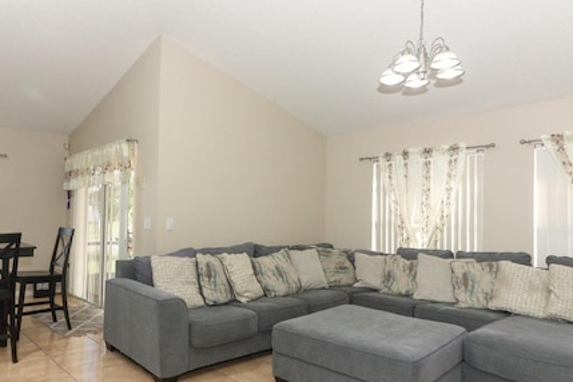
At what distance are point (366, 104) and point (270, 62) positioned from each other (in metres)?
1.25

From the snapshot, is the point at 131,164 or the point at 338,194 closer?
the point at 131,164

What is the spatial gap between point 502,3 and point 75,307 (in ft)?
17.4

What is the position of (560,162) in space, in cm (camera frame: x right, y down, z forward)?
(249, -26, 391)

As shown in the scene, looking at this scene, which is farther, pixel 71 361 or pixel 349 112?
pixel 349 112

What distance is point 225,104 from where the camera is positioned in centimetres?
437

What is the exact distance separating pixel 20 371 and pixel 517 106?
5.02m

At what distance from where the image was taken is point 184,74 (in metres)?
3.97

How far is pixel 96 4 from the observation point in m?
3.23

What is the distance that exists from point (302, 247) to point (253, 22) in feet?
8.36

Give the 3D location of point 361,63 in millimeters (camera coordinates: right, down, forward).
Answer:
(691, -1208, 3881)

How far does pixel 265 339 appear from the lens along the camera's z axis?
11.1 feet

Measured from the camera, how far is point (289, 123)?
16.9 ft

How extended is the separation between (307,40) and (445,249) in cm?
270

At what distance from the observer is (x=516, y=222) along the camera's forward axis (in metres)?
4.14

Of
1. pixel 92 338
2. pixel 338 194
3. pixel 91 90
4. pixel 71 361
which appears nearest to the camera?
pixel 71 361

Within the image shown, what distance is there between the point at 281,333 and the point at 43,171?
4.46 m

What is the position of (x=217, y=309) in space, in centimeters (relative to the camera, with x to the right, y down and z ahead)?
(-58, 98, 320)

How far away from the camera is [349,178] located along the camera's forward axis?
17.7 feet

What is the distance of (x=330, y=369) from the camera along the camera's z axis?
2.50m

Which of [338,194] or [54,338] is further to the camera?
[338,194]

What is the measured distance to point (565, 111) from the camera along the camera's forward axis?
3933 millimetres

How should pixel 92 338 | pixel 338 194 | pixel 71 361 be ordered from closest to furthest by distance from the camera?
pixel 71 361 → pixel 92 338 → pixel 338 194
